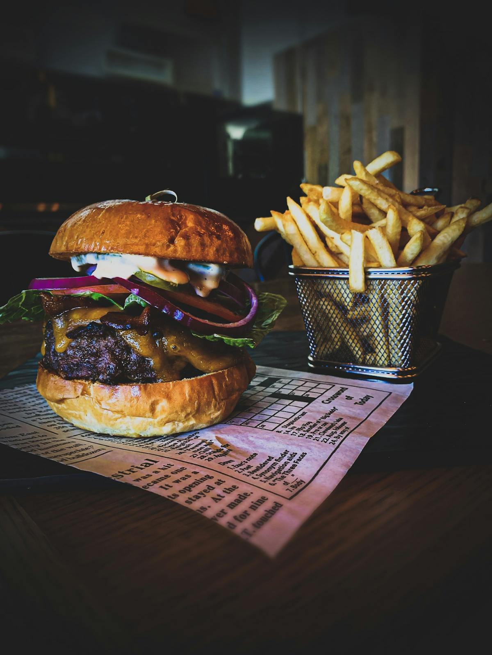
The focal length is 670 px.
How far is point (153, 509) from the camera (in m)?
0.274
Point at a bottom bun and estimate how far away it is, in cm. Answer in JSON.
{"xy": [146, 401], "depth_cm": 34.0}
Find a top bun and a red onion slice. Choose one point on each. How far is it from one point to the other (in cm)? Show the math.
Top bun: at (154, 232), depth ≈ 34.4 cm
Red onion slice: at (187, 317), depth ≈ 34.6 cm
Offset across the image ≈ 4.7 cm
Depth offset = 34.6 - 34.4 = 0.2 cm
Straight-line distance = sqrt(offset across the image^2 + depth offset^2) = sqrt(4.7^2 + 0.2^2) = 4.7 cm
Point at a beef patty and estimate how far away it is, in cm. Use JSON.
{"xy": [98, 357], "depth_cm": 35.1}
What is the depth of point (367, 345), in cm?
43.3
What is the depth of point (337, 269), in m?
0.425
